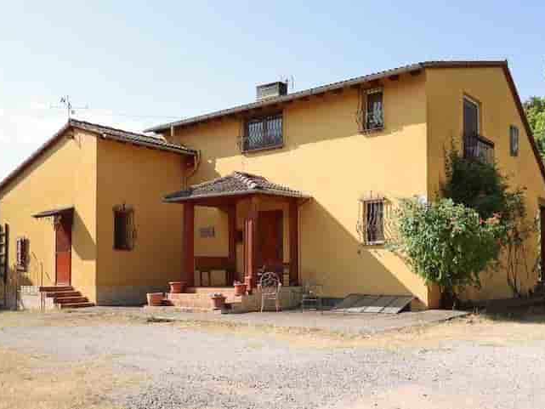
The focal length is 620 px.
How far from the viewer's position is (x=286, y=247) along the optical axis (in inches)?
696

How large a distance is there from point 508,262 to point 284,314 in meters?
8.91

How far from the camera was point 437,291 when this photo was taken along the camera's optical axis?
49.7ft

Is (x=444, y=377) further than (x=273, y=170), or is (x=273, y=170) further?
(x=273, y=170)

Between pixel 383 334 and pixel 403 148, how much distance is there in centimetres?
593

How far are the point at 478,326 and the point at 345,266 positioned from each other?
14.9 feet

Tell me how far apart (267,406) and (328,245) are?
36.0ft

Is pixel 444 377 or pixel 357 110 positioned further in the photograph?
pixel 357 110

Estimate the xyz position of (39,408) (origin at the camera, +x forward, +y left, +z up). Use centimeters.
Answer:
(566, 212, -186)

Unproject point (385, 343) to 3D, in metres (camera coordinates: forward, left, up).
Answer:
(10.09, -1.83, -2.24)

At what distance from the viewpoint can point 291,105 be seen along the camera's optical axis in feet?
58.1

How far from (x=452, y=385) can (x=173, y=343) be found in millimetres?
4828

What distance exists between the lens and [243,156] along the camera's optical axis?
18854 millimetres

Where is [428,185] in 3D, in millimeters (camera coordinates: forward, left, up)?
(15000, -3735, 449)

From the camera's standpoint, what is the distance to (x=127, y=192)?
59.5 feet

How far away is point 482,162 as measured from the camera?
1679 centimetres

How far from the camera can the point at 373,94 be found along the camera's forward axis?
16251 millimetres

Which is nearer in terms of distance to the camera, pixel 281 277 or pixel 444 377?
pixel 444 377

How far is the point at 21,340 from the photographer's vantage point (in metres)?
10.4

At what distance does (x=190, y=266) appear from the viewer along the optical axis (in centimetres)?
1675

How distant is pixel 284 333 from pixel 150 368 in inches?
159

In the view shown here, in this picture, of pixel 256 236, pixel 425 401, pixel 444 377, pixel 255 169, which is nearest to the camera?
pixel 425 401

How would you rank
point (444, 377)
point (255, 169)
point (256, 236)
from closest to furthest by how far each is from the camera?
point (444, 377) → point (256, 236) → point (255, 169)
